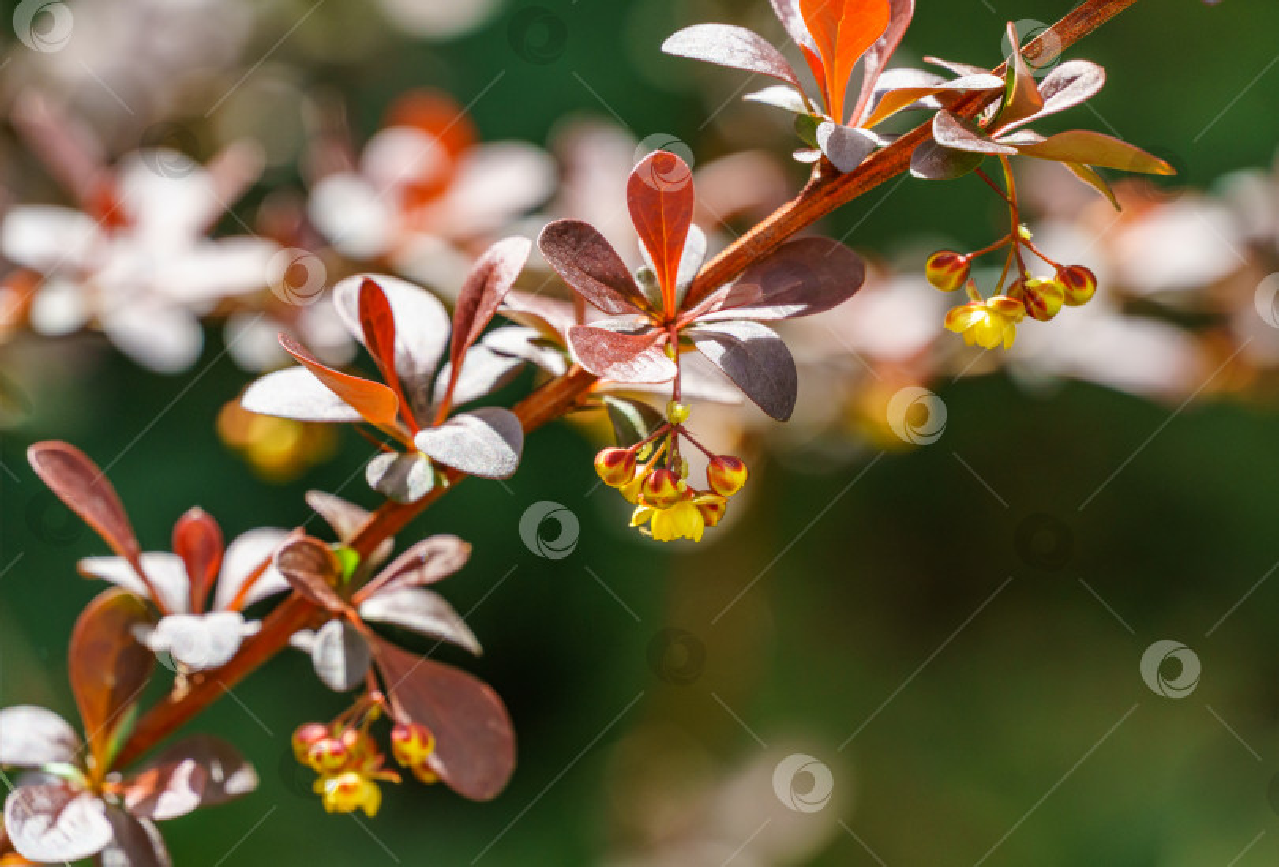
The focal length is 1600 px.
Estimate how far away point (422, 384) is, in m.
0.169
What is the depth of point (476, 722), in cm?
17.3
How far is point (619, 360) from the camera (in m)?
0.147
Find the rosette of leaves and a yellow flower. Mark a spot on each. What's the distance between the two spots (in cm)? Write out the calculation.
Rosette of leaves: at (675, 305), depth ≈ 15.8 cm
Yellow flower: at (987, 321), depth ≈ 15.4 cm
Offset across the image ≈ 3.0 cm
Depth offset = 15.8 - 15.4 = 0.4 cm
Distance = sqrt(offset across the image^2 + depth offset^2) = sqrt(3.0^2 + 0.4^2) = 3.0 cm
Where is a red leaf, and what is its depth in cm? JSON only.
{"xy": [482, 302], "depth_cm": 16.0}
